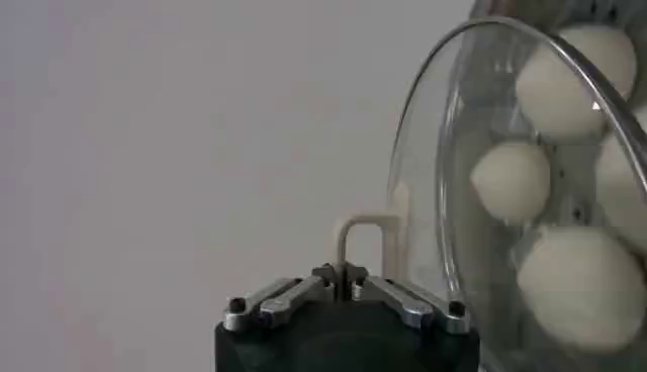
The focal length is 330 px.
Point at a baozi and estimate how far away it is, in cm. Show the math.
Location: (514, 180)
Edge pixels: (497, 146), (534, 219)
Apparent size = sqrt((534 - 497)^2 + (219 - 146)^2) = 82 px
Real size: about 7.3 cm
Distance = focal length * real size / apparent size = 330 * 7.3 / 82 = 29.4 cm
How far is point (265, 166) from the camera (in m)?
0.545
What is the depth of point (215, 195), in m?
0.552
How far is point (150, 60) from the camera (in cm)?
53.0
